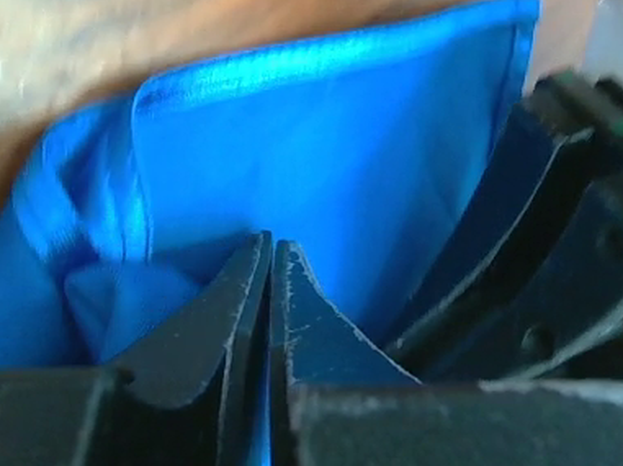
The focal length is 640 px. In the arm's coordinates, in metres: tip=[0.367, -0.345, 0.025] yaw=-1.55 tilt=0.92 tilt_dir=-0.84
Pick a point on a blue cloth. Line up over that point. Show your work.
Blue cloth: pixel (347, 143)
Going straight down, the gripper lands at: (249, 241)
Error right in the image ≈ 0.036 m
Error up in the image ≈ 0.017 m
Image right, in the arm's axes = (cos(yaw), sin(yaw)) = (cos(-1.55), sin(-1.55)) = (0.021, -1.000)
Image up, in the arm's axes = (-sin(yaw), cos(yaw)) = (1.000, 0.021)
Move = error right * image right + error up * image up = 0.036 * (0.021, -1.000) + 0.017 * (1.000, 0.021) = (0.018, -0.036) m
New position = tip + move = (0.367, -0.345) + (0.018, -0.036) = (0.385, -0.381) m
Distance to move = sqrt(0.018^2 + (-0.036)^2) = 0.040 m
Already lined up (within 0.02 m)? 0.040 >= 0.02, so no
